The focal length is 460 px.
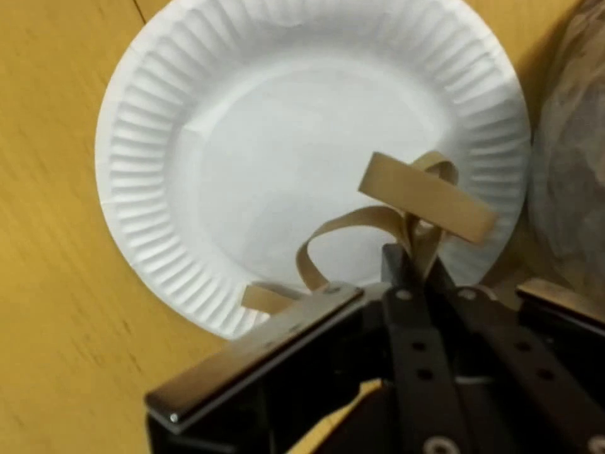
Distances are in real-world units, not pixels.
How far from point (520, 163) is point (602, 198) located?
0.088 meters

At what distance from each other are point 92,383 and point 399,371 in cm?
30.5

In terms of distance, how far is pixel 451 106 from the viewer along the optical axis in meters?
0.234

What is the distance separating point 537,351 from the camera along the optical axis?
9.3 cm

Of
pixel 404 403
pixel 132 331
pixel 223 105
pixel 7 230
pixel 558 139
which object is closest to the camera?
pixel 404 403

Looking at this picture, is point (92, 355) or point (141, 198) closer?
point (141, 198)

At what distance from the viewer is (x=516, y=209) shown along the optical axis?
0.823 ft

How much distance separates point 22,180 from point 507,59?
0.259 metres

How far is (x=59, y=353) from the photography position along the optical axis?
1.044 ft

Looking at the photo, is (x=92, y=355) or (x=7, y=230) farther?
(x=92, y=355)

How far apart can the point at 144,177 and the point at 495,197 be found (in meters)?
0.191

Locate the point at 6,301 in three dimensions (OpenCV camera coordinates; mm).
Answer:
(-181, 46, 297)

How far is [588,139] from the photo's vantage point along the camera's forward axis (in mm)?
167

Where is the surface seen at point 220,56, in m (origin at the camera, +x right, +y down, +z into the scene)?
(-0.039, -0.082, 0.224)

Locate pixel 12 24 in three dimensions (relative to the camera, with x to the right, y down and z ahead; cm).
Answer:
(-13.2, -9.3, 22.1)

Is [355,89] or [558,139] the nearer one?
[558,139]

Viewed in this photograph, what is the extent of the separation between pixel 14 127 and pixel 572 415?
26.8cm

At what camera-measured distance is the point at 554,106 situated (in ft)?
0.661

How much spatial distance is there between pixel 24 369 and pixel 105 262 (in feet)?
0.359

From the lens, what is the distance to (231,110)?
24.0 cm

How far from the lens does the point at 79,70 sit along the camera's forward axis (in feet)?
0.758

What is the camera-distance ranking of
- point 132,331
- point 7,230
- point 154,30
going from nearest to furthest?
point 154,30 → point 7,230 → point 132,331

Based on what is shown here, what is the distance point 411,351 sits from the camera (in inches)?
3.72
